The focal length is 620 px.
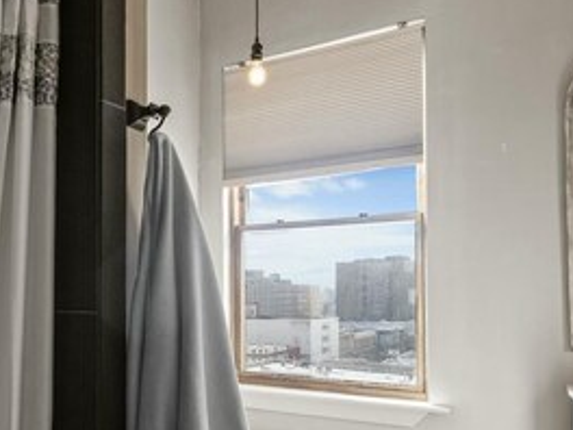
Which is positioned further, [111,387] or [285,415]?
[285,415]

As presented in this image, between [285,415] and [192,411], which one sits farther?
[285,415]

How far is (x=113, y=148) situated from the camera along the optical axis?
95 centimetres

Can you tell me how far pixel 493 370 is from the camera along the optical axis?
2.77m

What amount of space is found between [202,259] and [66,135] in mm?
292

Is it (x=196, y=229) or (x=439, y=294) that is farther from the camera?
(x=439, y=294)

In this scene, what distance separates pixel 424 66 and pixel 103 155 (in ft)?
7.75

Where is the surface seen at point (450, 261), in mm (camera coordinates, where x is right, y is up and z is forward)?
(665, -220, 2920)

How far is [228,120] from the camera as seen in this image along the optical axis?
343cm

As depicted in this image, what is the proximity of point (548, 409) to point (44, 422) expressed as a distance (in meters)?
2.32

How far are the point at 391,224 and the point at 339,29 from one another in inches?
37.3

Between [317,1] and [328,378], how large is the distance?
1822 mm

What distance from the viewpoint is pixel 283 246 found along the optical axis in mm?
3346

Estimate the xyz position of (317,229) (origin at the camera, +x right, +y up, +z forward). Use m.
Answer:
(0.13, -0.08, 3.29)

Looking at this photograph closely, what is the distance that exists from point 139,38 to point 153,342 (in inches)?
19.5

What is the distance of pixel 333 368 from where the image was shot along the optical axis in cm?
318

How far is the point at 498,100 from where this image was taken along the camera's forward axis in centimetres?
293

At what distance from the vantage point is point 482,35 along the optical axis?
9.80 feet

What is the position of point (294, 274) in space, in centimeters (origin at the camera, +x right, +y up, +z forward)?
(2, -32, 332)

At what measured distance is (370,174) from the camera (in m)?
3.20

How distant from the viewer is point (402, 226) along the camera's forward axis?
10.2 feet
